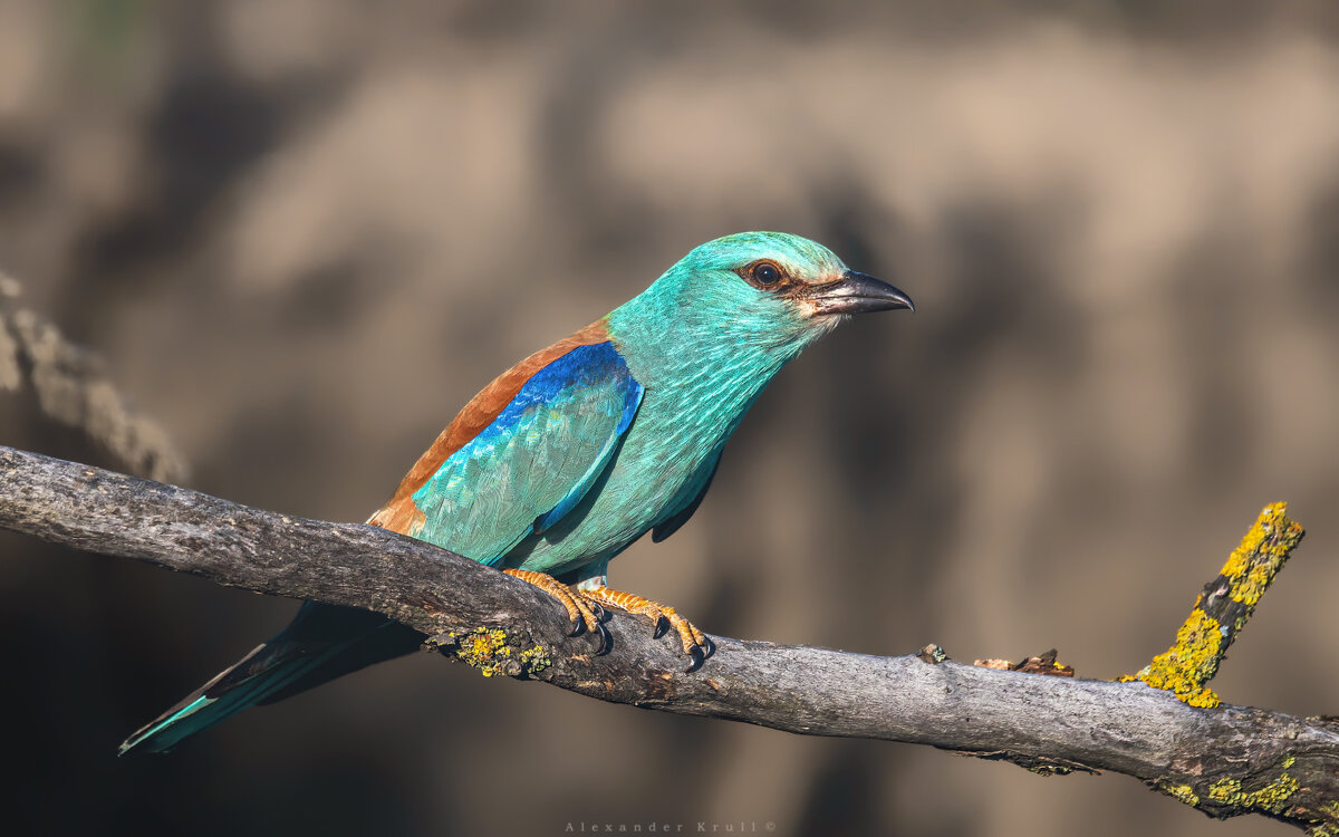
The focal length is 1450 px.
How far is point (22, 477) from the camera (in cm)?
30.6
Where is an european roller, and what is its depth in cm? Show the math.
Position in the image: (576, 458)
Edge pixels: (121, 748), (838, 260)
Size in the image = √((838 - 121)² + (748 - 260)²) = 867 px
Real size ≈ 27.0 cm
Depth = focal length × real size / size in the image = 1450 × 27.0 / 867 = 45.2 cm
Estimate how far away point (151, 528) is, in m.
0.314
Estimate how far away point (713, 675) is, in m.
0.393
